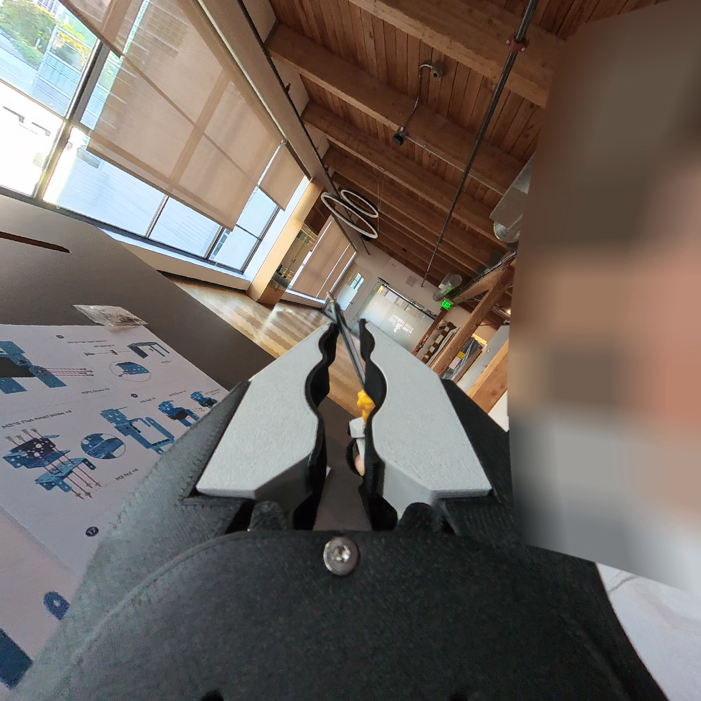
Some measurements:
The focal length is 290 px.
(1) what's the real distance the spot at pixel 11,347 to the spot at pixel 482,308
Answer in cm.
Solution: approx. 470.3 cm
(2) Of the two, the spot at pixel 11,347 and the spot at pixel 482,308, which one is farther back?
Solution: the spot at pixel 482,308
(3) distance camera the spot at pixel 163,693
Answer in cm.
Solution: approx. 3.7 cm
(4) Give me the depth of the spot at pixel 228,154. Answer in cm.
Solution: approx. 408.6 cm
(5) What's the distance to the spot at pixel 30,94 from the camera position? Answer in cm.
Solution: approx. 243.7 cm
